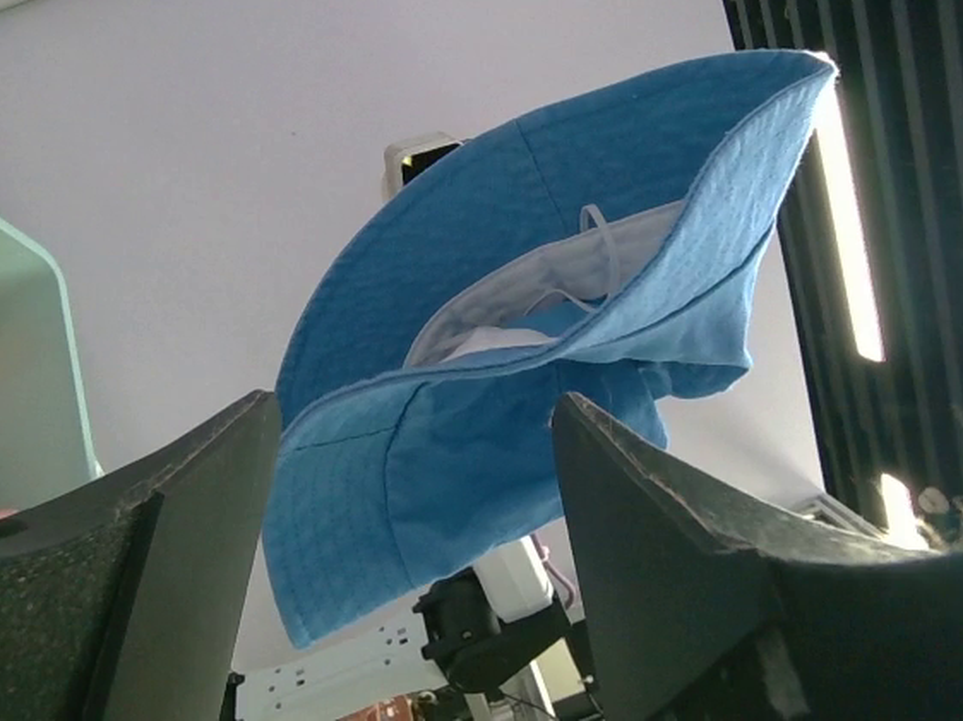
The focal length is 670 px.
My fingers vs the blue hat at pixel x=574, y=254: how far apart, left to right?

61 millimetres right.

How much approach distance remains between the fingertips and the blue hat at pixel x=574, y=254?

Around 106 millimetres.

